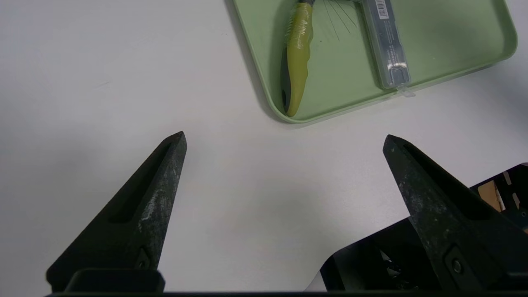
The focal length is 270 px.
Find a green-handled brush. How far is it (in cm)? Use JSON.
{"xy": [295, 54], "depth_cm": 26.8}
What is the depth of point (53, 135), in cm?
23.8
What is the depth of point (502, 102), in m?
0.37
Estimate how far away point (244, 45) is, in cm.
28.9
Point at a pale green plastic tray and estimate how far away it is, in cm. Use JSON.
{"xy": [457, 32], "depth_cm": 35.9}
